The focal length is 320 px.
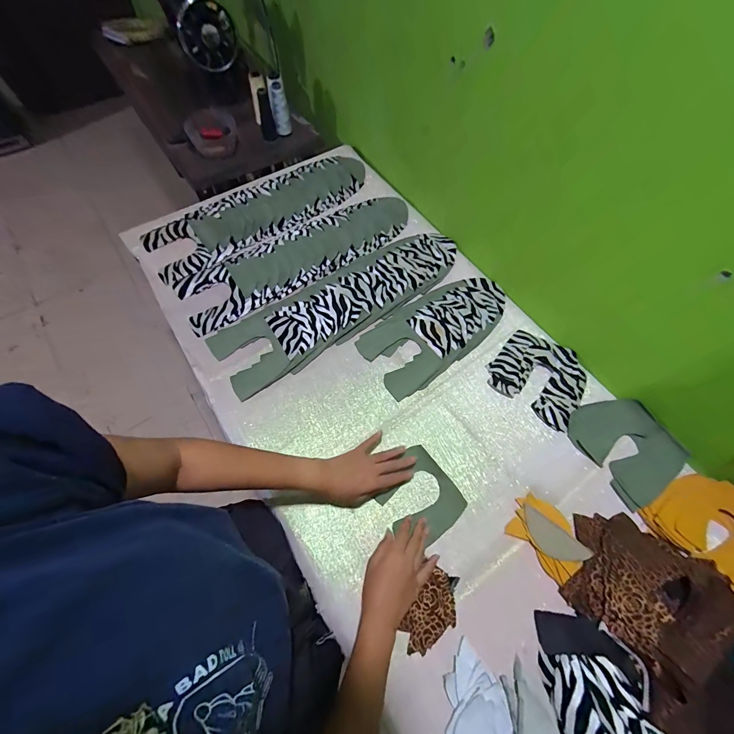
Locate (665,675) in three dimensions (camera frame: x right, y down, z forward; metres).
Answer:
(0.365, 0.377, 0.396)

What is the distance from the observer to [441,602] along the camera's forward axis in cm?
46.2

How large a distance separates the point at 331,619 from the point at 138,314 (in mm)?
1625

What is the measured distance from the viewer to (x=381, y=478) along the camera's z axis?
0.487 m

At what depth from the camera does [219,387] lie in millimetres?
584

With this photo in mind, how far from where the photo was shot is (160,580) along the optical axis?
237mm

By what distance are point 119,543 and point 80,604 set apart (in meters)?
0.036

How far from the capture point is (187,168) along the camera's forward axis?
0.903 metres

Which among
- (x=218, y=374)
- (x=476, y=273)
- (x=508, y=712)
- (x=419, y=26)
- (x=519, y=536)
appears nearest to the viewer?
(x=508, y=712)

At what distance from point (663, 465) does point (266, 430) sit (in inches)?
26.35

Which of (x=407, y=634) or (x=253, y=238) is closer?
(x=407, y=634)

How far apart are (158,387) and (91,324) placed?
40.7 cm

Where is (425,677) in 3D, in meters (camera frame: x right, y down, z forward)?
(0.077, 0.408, 0.426)

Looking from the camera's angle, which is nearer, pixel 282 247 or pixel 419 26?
pixel 282 247

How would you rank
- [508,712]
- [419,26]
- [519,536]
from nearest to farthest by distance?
[508,712] < [519,536] < [419,26]

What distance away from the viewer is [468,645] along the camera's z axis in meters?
0.437

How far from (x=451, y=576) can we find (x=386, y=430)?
0.777 ft

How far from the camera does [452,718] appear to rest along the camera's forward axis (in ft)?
1.319

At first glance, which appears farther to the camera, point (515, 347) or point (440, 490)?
point (515, 347)

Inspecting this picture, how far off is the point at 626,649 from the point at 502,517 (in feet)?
0.670

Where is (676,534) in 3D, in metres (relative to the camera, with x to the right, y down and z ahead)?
(0.468, 0.254, 0.491)

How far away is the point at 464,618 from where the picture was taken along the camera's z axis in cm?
45.5

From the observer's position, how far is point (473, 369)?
24.48 inches
